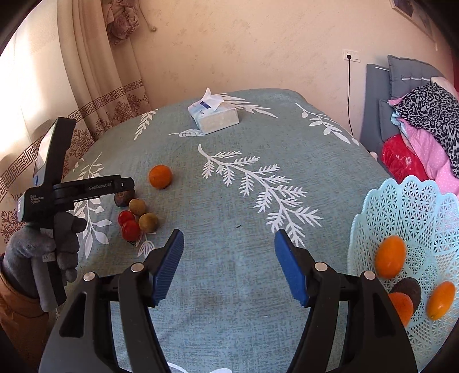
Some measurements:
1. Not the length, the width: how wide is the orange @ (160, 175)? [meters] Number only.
0.040
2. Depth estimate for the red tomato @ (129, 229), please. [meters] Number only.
0.201
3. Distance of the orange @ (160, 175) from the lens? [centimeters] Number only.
26.7
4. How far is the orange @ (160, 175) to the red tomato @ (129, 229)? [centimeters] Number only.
10.2
